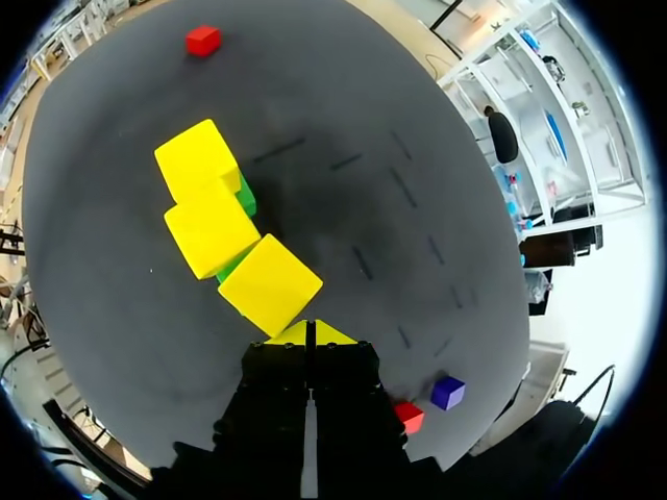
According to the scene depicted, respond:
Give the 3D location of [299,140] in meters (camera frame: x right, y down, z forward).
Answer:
(-0.017, -0.093, 0.184)

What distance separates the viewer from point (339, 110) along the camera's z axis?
0.651ft

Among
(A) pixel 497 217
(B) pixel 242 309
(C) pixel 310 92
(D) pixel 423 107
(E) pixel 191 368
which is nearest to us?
(B) pixel 242 309

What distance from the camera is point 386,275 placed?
194 millimetres

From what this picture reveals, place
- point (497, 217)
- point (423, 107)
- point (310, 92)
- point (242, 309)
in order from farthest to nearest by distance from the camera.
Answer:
point (497, 217), point (423, 107), point (310, 92), point (242, 309)

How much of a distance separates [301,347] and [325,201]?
13.0 cm

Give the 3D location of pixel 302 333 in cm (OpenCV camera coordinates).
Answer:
(-0.7, 4.1, 9.2)

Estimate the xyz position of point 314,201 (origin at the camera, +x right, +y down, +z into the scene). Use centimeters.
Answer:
(-0.4, -3.4, 18.2)

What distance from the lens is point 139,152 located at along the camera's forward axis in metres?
0.142

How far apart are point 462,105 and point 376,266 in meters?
1.456

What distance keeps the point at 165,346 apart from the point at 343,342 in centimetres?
15.4

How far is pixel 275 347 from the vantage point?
80mm

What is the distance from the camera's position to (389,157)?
0.208 metres

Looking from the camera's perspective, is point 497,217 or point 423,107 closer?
point 423,107

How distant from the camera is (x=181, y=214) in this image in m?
0.073

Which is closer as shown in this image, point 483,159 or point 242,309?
point 242,309

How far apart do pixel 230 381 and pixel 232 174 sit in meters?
0.164

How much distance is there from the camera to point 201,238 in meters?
0.075

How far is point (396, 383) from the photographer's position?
0.189m

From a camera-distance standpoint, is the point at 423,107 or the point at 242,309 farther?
the point at 423,107

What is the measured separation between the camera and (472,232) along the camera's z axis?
0.774 ft

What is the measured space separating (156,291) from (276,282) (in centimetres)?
13.1

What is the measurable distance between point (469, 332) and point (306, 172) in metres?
0.280
